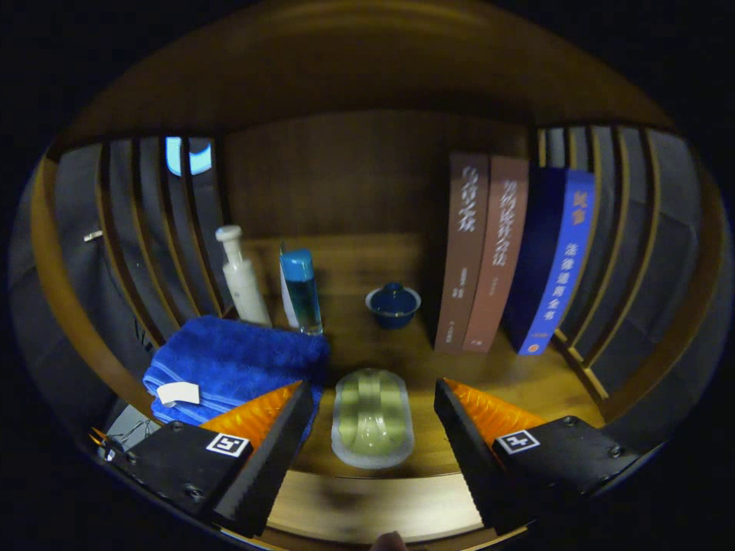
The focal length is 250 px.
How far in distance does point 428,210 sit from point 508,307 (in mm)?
208

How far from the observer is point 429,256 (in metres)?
0.41

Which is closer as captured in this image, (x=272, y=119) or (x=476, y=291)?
(x=476, y=291)

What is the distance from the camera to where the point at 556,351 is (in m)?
0.26

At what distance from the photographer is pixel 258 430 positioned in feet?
0.26

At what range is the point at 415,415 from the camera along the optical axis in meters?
0.21

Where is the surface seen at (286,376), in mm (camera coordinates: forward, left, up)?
(203, 74, -104)

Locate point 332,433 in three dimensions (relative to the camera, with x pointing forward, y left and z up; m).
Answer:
(0.178, 0.032, -0.159)

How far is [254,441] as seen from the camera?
0.231ft

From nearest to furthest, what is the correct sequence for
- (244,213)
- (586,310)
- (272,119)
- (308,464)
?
(308,464) → (586,310) → (272,119) → (244,213)

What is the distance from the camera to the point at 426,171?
340mm

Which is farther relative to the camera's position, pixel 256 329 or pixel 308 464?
pixel 256 329

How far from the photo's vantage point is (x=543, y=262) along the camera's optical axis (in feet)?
0.75

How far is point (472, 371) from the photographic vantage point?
0.26m

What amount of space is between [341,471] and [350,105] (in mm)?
493

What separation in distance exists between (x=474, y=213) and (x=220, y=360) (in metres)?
0.30

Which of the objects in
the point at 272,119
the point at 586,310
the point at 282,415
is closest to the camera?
the point at 282,415

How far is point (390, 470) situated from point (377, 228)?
0.37 metres

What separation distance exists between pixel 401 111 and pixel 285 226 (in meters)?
0.28

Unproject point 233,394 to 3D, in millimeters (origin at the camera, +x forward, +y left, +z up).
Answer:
(175, 120, -119)

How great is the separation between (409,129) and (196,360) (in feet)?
1.42

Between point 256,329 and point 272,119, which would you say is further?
point 272,119

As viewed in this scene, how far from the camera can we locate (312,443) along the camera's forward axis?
18.4 cm
